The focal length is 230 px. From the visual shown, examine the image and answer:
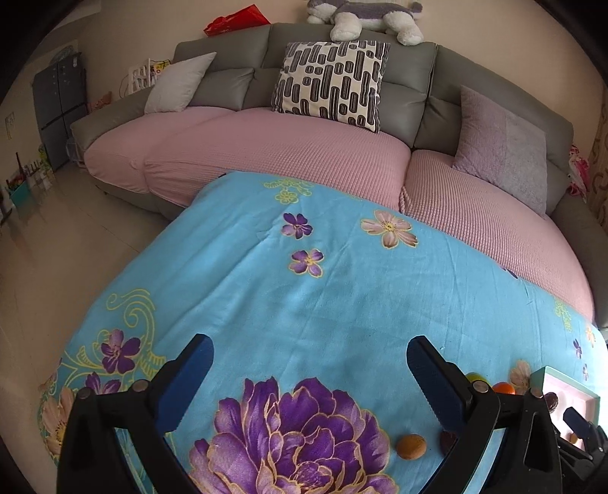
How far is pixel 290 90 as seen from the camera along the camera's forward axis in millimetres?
629

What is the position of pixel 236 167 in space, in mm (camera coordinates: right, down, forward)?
(-164, -228, 478)

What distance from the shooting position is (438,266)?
29.5 cm

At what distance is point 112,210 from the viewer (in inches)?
35.95

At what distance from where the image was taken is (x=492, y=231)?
383 millimetres

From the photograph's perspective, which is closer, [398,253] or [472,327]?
[472,327]

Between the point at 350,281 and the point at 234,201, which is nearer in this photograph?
the point at 350,281

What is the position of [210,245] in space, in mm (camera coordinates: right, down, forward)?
(-122, -28, 274)

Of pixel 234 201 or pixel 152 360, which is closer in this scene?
pixel 152 360

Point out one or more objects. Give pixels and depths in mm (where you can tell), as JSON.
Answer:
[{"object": "dark date", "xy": [447, 441], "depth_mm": 140}, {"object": "grey sofa", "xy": [405, 66]}, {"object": "tan nut", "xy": [411, 447], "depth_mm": 139}]

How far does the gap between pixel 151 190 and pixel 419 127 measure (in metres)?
1.017

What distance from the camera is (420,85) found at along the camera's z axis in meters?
0.647

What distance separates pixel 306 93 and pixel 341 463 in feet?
2.907

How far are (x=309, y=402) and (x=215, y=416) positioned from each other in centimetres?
8.3

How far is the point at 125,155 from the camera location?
1.993ft

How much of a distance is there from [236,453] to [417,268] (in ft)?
0.965

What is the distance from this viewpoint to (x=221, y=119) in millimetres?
661

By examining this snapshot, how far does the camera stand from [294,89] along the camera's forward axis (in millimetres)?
623
